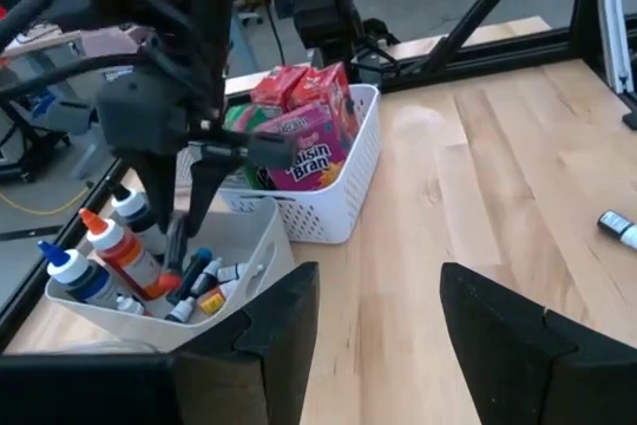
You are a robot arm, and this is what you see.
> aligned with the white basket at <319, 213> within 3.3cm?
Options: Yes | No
No
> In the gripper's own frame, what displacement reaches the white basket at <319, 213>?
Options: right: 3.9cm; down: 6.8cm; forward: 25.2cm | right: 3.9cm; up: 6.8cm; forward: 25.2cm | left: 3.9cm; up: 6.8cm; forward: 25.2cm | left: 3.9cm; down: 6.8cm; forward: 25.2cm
left: 3.9cm; down: 6.8cm; forward: 25.2cm
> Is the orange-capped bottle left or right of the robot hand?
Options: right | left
left
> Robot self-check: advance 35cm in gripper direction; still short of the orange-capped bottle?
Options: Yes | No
No
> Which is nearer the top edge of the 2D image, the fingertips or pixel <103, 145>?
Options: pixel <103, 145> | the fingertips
pixel <103, 145>
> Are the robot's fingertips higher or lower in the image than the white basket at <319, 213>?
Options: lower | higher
lower
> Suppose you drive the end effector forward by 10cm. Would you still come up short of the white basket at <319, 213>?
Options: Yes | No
Yes
